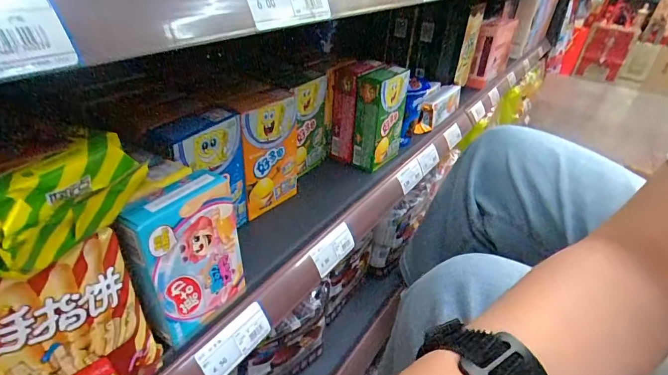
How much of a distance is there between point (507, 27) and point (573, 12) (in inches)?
40.70

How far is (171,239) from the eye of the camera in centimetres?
28.5

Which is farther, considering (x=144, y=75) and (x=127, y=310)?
(x=144, y=75)

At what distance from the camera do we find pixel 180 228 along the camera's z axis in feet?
0.96

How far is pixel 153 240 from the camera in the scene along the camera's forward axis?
0.27 m

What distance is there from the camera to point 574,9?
1.72 metres

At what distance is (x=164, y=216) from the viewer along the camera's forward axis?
275 mm

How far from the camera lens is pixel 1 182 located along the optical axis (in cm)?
17.2

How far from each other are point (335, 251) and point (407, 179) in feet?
0.72

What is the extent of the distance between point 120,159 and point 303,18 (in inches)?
5.77

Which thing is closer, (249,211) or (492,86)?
(249,211)

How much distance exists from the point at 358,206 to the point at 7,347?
1.313ft

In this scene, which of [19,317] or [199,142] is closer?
[19,317]

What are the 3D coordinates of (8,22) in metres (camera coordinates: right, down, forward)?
(-0.116, -0.059, 0.133)

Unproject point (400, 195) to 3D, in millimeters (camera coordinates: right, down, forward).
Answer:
(113, 14, 634)

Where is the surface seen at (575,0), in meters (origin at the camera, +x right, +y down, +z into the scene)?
(1.091, -0.848, 1.692)

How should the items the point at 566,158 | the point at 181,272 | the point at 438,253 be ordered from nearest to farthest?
the point at 181,272 < the point at 566,158 < the point at 438,253

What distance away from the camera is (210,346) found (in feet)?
1.13

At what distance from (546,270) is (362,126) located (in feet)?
1.24

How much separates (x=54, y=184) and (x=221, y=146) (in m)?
0.21

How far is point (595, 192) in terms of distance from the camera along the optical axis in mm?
461

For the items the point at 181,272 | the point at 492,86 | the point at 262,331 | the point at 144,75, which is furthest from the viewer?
the point at 492,86

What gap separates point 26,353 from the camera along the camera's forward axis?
0.22 metres
